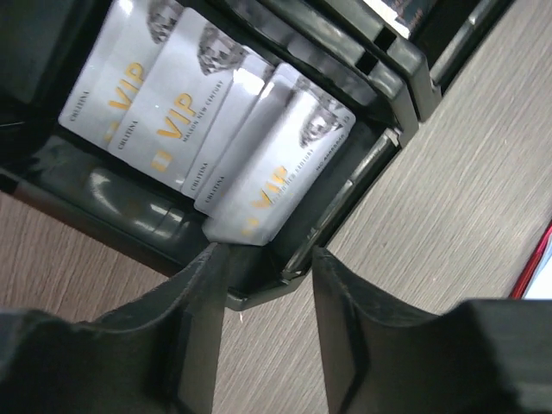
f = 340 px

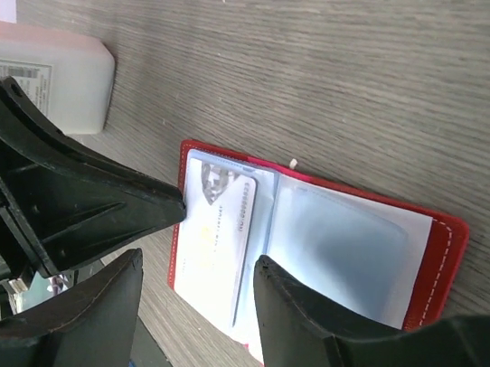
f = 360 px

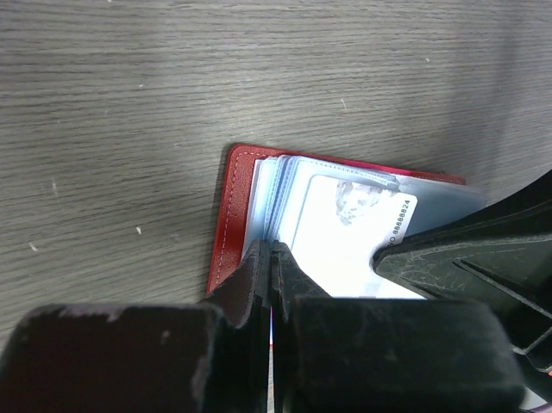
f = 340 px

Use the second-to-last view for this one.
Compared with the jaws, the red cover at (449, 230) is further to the right in the image.
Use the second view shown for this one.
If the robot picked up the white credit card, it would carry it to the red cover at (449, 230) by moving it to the right in the frame.
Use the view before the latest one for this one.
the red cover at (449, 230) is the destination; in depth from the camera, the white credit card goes closer
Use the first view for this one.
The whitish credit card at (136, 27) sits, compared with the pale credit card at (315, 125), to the left in the photo.
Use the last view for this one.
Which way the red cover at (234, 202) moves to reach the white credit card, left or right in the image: right.
